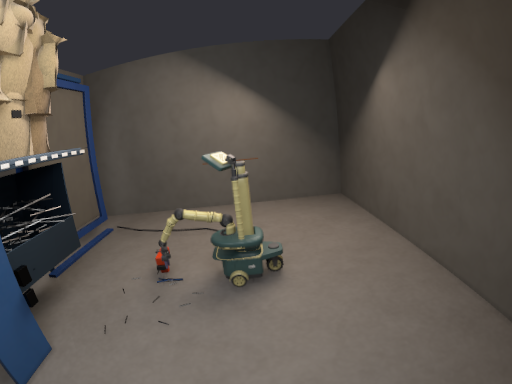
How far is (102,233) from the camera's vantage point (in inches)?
135.87

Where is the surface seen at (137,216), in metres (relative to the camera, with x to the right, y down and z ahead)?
(-2.158, 0.446, 4.360)

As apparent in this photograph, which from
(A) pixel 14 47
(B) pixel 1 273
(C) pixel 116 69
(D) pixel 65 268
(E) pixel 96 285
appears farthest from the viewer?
(C) pixel 116 69

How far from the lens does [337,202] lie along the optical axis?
4.076 meters

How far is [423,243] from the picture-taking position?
2.143 metres

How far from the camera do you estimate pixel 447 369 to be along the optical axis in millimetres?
876

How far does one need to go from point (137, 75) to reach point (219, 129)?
1.852m

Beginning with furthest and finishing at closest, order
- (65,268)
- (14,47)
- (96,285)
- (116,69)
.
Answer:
(116,69) → (65,268) → (96,285) → (14,47)

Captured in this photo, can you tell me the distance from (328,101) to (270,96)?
3.369 ft

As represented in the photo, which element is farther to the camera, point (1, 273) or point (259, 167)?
point (259, 167)

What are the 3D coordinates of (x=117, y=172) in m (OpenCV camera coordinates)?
(-2.601, -0.366, 4.372)

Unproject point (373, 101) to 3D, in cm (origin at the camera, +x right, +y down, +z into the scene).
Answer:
(147.5, -113.6, 288.1)

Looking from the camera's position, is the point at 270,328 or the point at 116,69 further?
the point at 116,69

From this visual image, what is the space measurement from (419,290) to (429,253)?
0.615m

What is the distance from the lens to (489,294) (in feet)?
3.990

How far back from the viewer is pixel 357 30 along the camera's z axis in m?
2.833

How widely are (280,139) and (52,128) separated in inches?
138.44

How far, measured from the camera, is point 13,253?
1.184 meters

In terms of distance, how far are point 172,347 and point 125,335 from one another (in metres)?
0.392

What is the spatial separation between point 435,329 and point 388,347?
0.362 m

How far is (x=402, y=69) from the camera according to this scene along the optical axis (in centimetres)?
211.1

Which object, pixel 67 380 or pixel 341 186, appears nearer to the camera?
pixel 67 380

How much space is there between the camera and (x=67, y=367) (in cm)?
106.6
